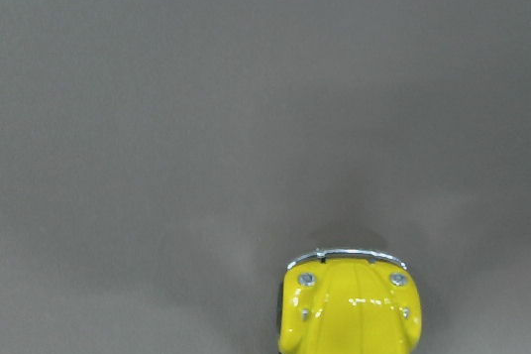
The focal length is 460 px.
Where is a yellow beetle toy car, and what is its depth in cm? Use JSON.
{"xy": [349, 305], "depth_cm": 13.4}
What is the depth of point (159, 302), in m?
0.168
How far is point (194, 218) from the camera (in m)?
0.171
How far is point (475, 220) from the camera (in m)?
0.184
